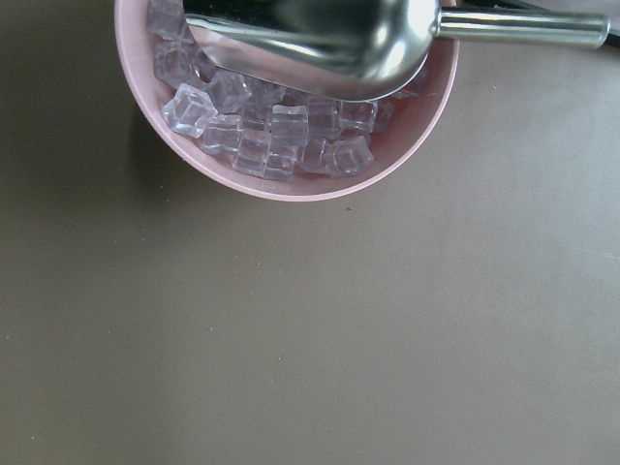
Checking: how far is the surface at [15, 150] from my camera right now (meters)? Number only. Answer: 0.321
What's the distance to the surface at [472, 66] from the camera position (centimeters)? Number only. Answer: 37.8
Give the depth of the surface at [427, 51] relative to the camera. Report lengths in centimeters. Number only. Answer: 26.6
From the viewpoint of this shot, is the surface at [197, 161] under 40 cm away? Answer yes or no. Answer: yes
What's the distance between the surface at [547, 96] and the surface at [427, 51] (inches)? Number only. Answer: 7.3
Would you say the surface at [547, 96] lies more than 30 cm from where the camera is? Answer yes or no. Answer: yes
